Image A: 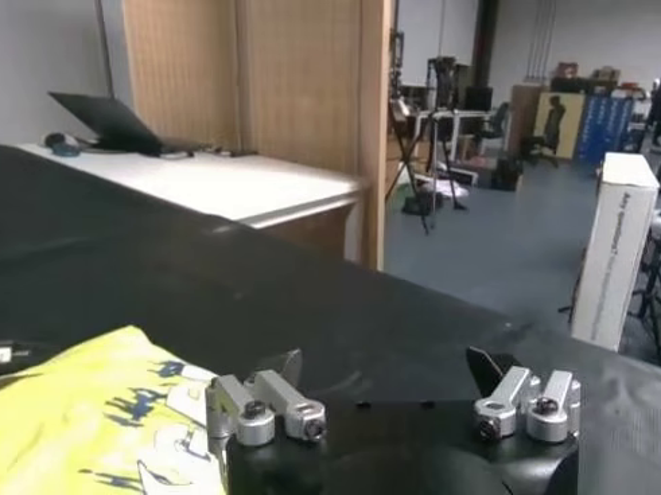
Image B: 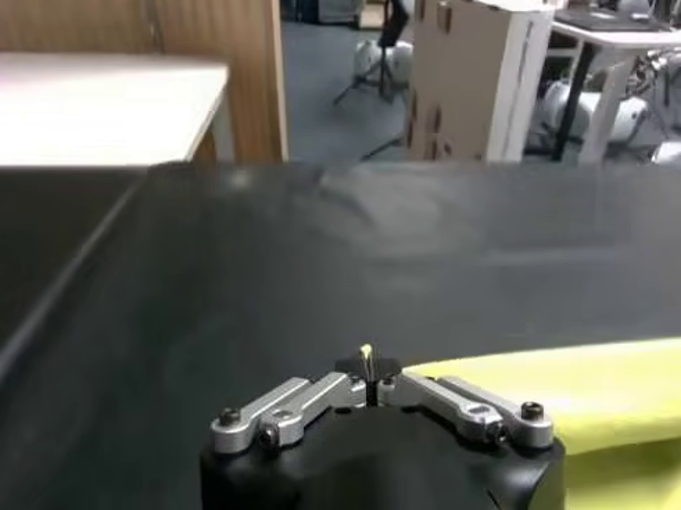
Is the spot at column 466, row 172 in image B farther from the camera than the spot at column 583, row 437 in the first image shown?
Yes.
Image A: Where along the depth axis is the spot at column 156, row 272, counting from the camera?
668 millimetres.
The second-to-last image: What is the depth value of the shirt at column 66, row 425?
325 millimetres.
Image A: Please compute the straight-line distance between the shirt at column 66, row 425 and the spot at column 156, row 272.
361 millimetres.
